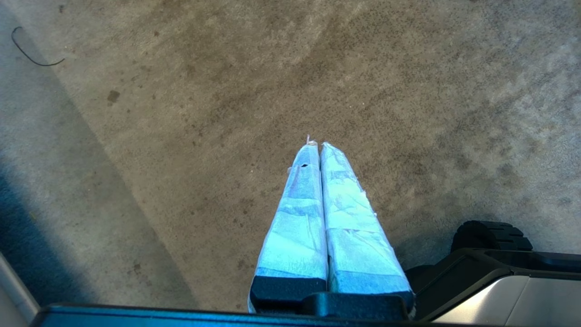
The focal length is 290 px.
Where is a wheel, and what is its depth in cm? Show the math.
Pixel: (495, 235)
Edge pixels: (454, 237), (523, 235)
Span in pixels = √((523 − 454)² + (237 − 235)²) = 69 px
Physical span ≈ 11.3 cm
Depth = focal length × physical span / span in pixels = 290 × 11.3 / 69 = 47.5 cm
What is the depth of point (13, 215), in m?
0.56
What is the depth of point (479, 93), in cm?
53.3
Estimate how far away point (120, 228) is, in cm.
56.5
